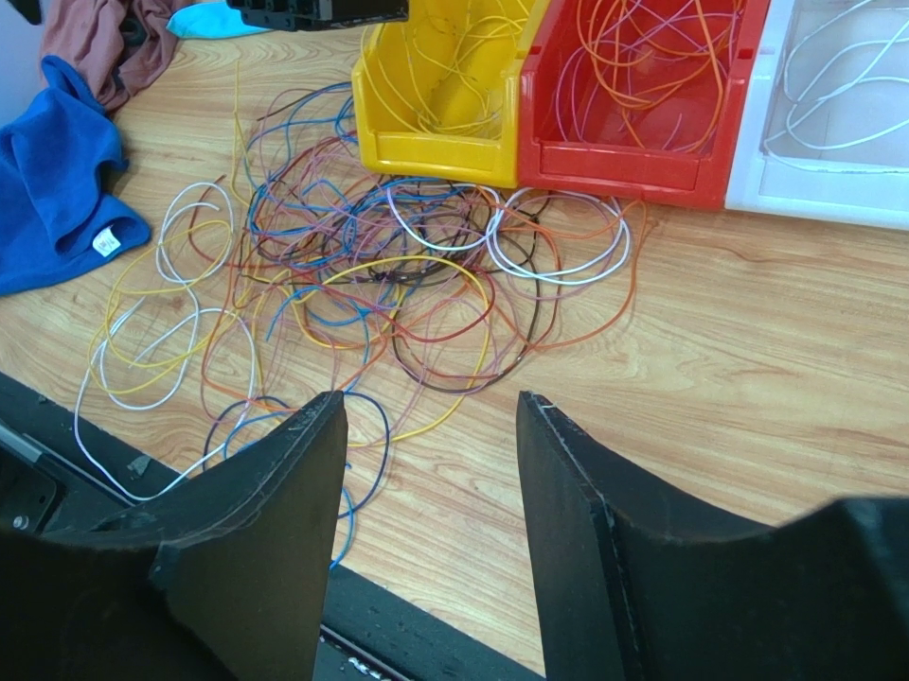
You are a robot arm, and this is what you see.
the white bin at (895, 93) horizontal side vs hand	Right
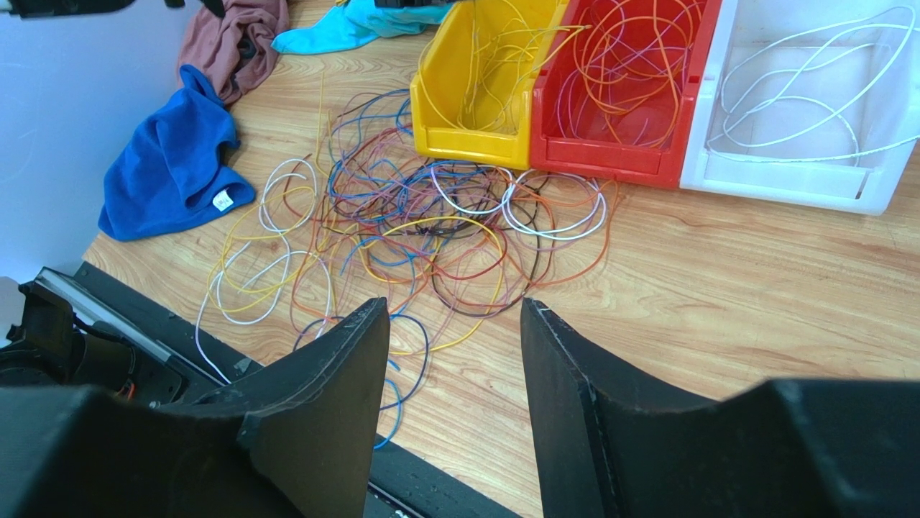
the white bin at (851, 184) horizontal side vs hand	Right
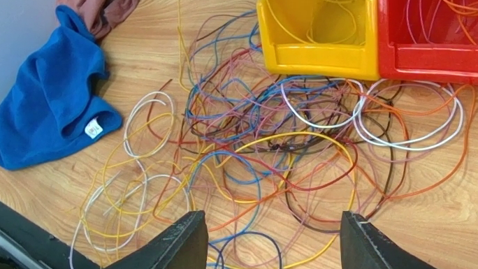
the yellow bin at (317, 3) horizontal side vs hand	Right
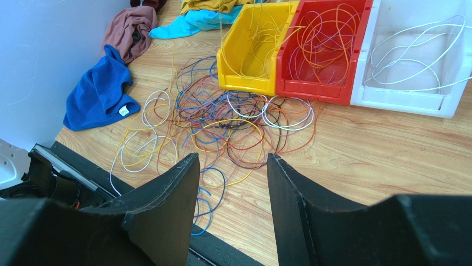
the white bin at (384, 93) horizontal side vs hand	Right
